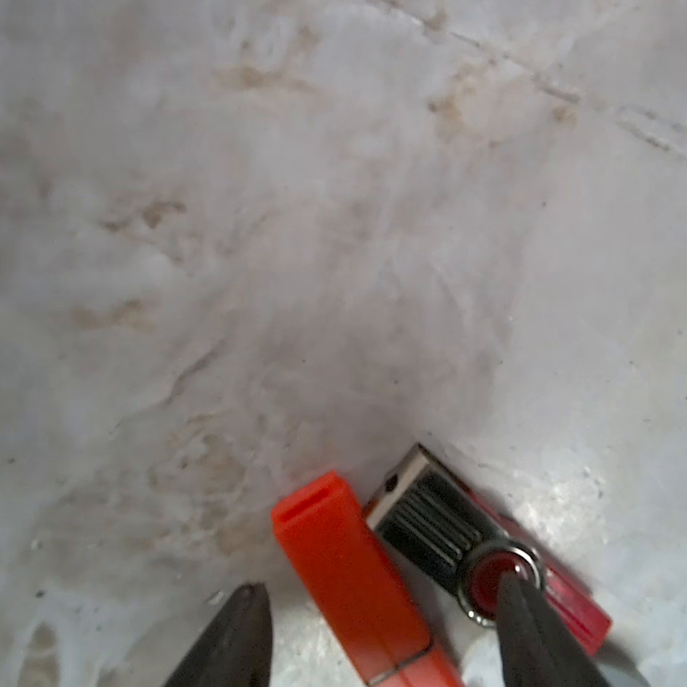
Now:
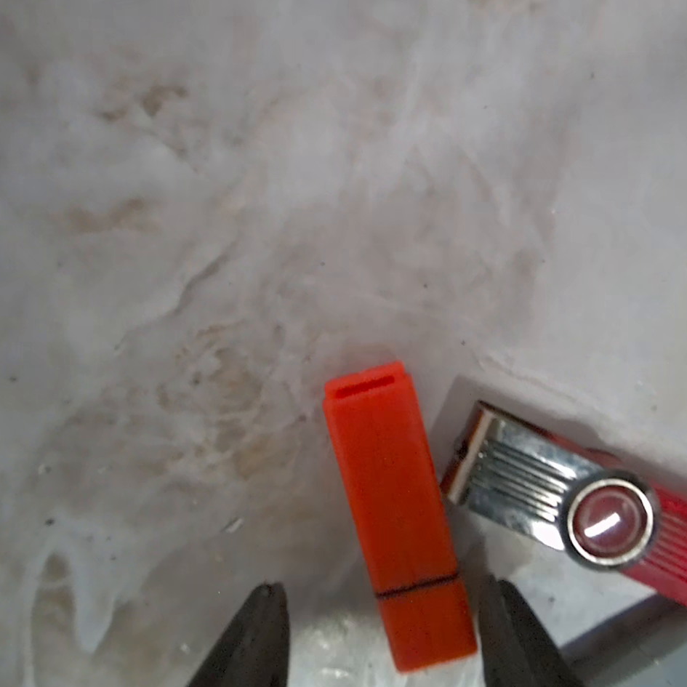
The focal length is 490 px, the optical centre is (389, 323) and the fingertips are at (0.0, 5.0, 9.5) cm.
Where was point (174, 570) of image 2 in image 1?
[157, 640]
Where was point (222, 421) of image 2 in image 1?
[207, 501]
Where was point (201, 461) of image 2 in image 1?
[186, 538]
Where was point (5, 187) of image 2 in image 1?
[13, 286]
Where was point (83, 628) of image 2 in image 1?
out of view
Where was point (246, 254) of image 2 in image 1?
[234, 351]
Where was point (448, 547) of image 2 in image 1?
[417, 620]
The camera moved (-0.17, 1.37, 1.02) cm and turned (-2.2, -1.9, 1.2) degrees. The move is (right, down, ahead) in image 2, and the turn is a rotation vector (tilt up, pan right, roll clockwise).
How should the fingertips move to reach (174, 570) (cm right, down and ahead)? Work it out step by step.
Same point in image 1: (157, 640)
Lens distortion: small, but non-square pixels can throw off triangulation
Depth by eye: about 9.7 cm
Right of the camera: about -4.2 cm
Down from the camera: about 4.6 cm
From the fingertips = (right, down, depth) - fingertips = (-4.2, 4.6, 9.7) - (0.0, 5.0, 9.5) = (-4.2, -0.4, 0.2) cm
Between the fingers? maybe
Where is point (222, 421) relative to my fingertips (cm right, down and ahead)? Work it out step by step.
Same point in image 1: (207, 501)
Lens distortion: small, but non-square pixels can throw off triangulation
Depth by eye: about 9.3 cm
Right of the camera: about -3.2 cm
Down from the camera: about 1.7 cm
From the fingertips = (right, down, depth) - fingertips = (-3.2, 1.7, 9.3) - (0.0, 5.0, 9.5) = (-3.2, -3.3, -0.2) cm
Between the fingers? no
